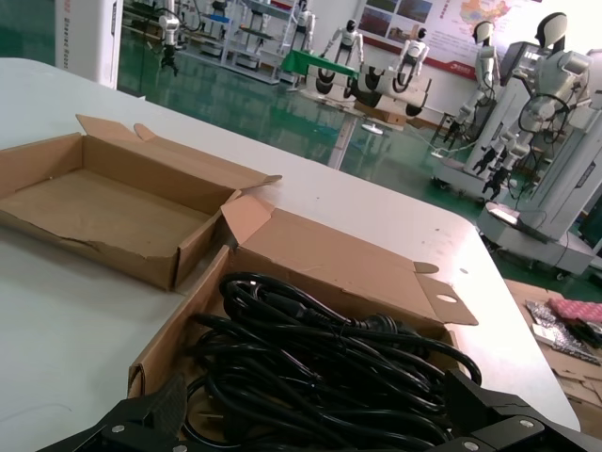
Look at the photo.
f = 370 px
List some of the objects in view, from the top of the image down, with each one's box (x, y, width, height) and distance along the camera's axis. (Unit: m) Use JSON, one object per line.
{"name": "white humanoid robot", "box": [291, 0, 25, 53], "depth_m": 4.291}
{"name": "wall poster", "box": [359, 0, 195, 78], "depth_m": 4.478}
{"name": "white humanoid robot", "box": [159, 0, 21, 76], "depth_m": 2.197}
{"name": "grey metal shelf", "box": [123, 0, 176, 85], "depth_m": 4.695}
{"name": "white humanoid robot", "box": [483, 13, 108, 187], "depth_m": 1.788}
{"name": "white humanoid robot", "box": [321, 20, 43, 46], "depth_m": 4.087}
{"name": "white humanoid robot", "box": [444, 21, 55, 121], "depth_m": 2.547}
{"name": "white humanoid robot", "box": [397, 28, 33, 62], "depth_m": 4.128}
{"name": "green cloth", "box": [281, 50, 77, 29], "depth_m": 4.098}
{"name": "black power cable", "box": [477, 72, 19, 35], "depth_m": 2.571}
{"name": "black power cable", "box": [511, 73, 78, 136], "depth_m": 1.810}
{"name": "open cardboard box", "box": [354, 102, 54, 23], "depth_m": 1.693}
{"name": "open cardboard box", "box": [0, 116, 280, 173], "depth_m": 0.490}
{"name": "open cardboard box", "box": [129, 196, 348, 201], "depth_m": 0.418}
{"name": "black power cable", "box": [183, 273, 299, 178], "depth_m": 0.288}
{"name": "open cardboard box", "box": [505, 280, 97, 159], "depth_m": 0.913}

